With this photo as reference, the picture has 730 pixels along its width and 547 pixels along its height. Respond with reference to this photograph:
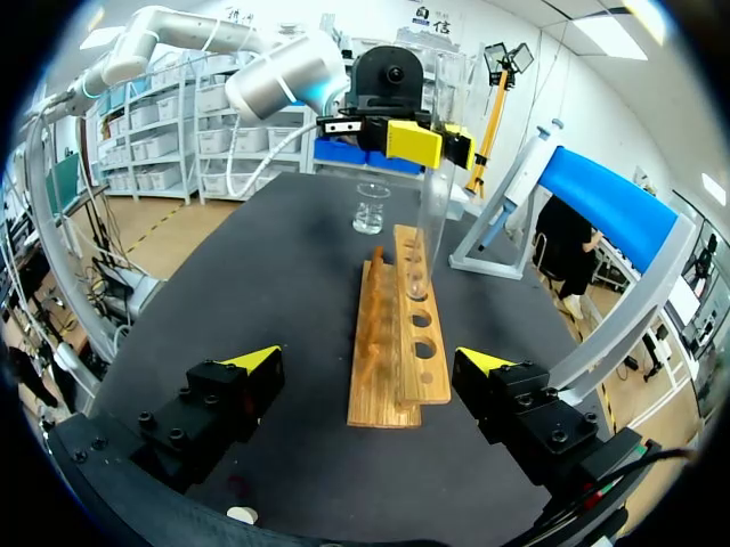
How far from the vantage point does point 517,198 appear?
27.3 cm

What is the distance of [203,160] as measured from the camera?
1.877 m

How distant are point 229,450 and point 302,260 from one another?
29.2 cm

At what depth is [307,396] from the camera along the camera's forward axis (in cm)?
20.6

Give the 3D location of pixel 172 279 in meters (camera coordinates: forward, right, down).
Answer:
(0.281, -0.306, 0.021)

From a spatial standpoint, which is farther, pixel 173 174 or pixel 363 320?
pixel 173 174

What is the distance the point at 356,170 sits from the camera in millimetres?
2065

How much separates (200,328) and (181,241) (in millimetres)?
1863

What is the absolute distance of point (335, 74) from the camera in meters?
0.271

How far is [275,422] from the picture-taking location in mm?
177

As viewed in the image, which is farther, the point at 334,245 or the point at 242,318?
the point at 334,245

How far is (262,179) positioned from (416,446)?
2125 mm

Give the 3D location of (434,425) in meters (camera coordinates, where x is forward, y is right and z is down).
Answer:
(0.195, 0.064, 0.159)

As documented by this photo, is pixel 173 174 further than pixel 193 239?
Yes

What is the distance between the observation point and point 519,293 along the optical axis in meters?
0.390

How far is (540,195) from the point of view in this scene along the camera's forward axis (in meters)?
0.315

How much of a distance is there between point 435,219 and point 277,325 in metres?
0.212
